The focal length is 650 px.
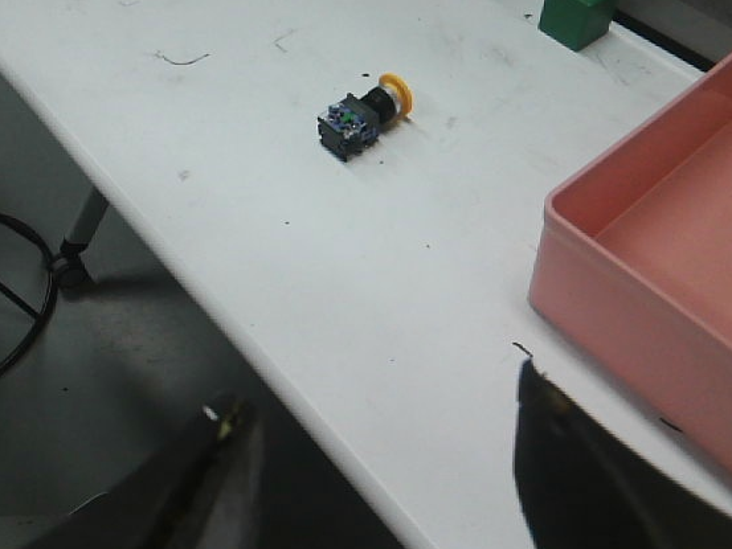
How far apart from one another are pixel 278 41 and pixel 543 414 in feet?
1.870

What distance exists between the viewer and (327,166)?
0.519 meters

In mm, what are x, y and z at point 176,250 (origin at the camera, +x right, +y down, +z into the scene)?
(-135, -17, 468)

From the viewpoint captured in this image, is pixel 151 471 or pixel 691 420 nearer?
pixel 151 471

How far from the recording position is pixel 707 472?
1.272 feet

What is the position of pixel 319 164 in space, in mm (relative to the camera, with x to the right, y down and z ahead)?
(-37, -88, 519)

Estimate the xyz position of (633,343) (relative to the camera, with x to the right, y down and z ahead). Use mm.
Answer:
(155, 40, 379)

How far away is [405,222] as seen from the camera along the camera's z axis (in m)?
0.488

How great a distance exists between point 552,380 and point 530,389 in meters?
0.330

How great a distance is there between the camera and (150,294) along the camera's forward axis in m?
1.305

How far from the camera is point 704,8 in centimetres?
55.2

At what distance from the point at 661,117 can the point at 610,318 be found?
13.6cm

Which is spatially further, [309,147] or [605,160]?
[309,147]

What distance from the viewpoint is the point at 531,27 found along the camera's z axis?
24.57 inches

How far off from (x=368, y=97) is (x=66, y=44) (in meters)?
0.286

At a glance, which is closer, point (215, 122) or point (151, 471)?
point (151, 471)

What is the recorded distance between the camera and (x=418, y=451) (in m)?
0.391

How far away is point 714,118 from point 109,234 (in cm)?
119.8

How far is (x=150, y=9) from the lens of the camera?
623 mm

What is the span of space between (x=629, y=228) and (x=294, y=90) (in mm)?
299

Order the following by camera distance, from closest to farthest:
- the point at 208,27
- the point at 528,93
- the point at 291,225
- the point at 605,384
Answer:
the point at 605,384, the point at 291,225, the point at 528,93, the point at 208,27

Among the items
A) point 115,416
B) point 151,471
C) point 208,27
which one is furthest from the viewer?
point 115,416

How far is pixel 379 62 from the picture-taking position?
59.2 centimetres
